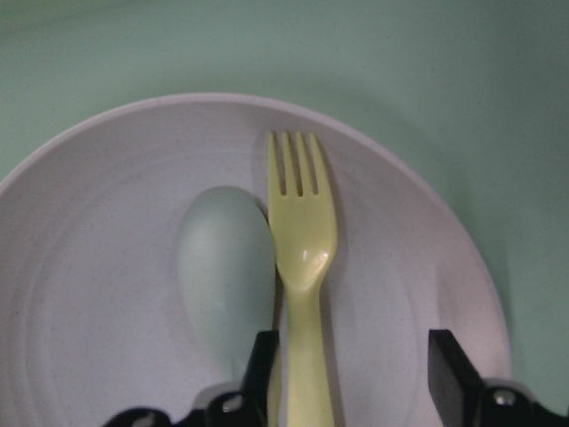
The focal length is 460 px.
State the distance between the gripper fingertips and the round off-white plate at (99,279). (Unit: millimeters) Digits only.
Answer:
99
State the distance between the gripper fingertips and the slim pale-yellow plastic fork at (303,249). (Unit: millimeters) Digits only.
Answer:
41
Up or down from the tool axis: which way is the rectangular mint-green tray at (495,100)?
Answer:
up
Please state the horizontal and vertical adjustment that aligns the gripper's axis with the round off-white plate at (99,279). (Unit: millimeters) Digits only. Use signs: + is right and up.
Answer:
-96, 22
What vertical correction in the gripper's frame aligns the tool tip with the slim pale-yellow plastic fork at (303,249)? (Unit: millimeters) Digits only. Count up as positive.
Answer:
36
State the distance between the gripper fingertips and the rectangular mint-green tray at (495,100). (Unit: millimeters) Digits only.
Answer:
107
